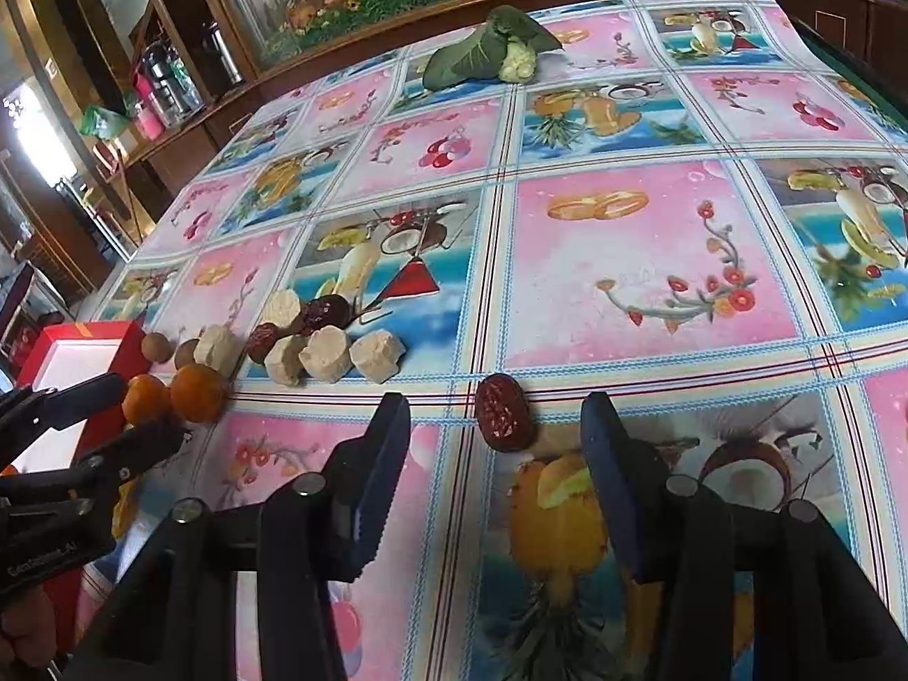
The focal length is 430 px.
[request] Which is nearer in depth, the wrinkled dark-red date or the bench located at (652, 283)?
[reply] the wrinkled dark-red date
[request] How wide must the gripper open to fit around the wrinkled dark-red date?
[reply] 2.0 centimetres
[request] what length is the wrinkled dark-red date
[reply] 2.9 centimetres
